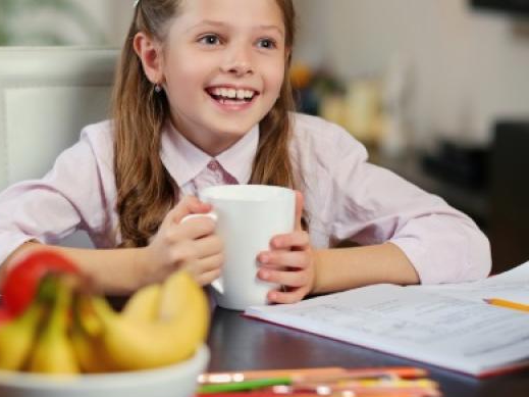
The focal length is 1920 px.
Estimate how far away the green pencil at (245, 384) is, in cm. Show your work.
Edges: (198, 390), (292, 381)
Actual size parallel to the image plane ≈ 6.1 cm
Size in pixels = √((292 - 198)² + (390 - 381)²) = 94 px
Depth = focal length × actual size / size in pixels = 1920 × 6.1 / 94 = 124.6 cm
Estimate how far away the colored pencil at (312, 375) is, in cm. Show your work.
Edges: (198, 378), (425, 371)
Actual size parallel to the image plane ≈ 14.9 cm
Size in pixels = √((425 - 198)² + (378 - 371)²) = 227 px
Depth = focal length × actual size / size in pixels = 1920 × 14.9 / 227 = 126.0 cm
